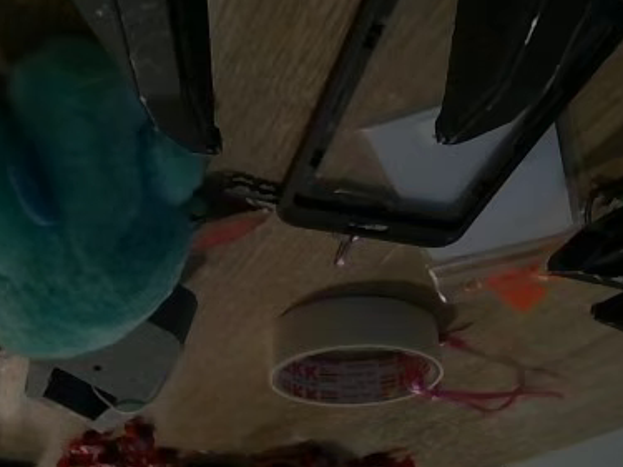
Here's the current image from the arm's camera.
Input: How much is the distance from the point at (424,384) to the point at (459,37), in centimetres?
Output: ~31.3 centimeters
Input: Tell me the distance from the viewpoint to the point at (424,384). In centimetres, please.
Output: ~38.7 centimeters
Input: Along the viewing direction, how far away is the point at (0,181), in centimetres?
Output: ~16.4 centimeters
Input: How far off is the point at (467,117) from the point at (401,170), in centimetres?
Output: ~14.4 centimeters
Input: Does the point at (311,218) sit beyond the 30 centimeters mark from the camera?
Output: no
